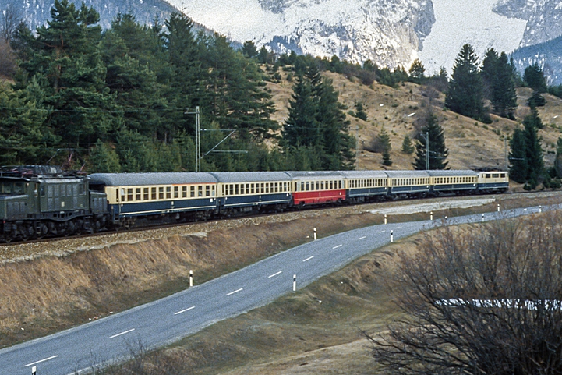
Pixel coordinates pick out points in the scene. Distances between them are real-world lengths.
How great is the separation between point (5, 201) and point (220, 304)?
11.4 meters

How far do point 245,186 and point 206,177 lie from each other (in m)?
5.40

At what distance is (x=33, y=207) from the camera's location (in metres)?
42.6

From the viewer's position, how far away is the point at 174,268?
4941 cm

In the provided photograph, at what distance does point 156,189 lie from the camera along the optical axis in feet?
181

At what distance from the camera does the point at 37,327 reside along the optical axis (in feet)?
121

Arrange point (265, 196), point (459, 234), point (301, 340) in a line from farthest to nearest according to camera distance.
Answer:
point (265, 196), point (301, 340), point (459, 234)

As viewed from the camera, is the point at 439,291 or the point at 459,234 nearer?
the point at 439,291

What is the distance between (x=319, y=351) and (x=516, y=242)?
13.7 meters

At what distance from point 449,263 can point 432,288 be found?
2.60 feet

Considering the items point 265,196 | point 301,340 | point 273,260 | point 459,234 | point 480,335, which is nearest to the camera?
point 480,335

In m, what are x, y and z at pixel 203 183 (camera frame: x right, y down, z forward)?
(-5.53, -0.28, 61.19)

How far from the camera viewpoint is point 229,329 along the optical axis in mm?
36890

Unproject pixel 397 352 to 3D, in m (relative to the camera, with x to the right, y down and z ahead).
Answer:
(2.66, 3.75, 19.85)

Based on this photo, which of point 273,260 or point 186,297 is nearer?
point 186,297

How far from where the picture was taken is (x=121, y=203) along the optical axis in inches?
2034

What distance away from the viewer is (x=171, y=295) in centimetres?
4511

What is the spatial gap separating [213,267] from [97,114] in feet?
84.6

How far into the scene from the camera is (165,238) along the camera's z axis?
51499 mm

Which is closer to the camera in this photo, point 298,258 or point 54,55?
point 298,258

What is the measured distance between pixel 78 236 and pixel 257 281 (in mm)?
10473

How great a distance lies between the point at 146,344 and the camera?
3301cm

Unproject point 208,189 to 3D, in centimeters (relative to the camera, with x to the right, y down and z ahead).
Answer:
(-524, 11, 6171)
